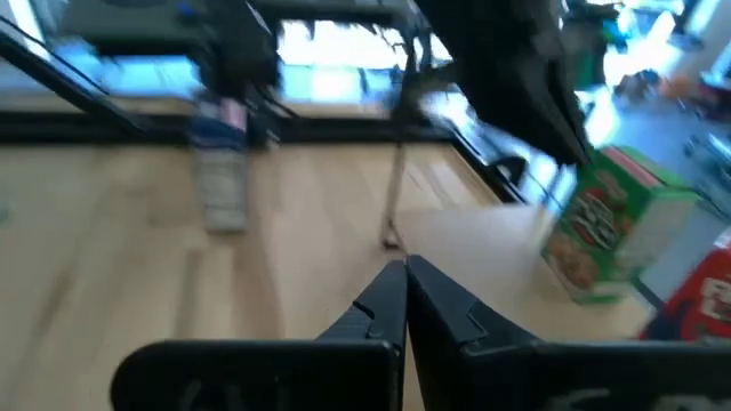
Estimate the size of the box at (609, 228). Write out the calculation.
Actual size ≈ 12.4 cm
Endpoints: (567, 289), (654, 165)
Apparent size = √((654 - 567)² + (289 - 165)²) = 151 px
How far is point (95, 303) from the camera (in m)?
0.31
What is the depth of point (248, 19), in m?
0.46
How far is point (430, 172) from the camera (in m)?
0.57
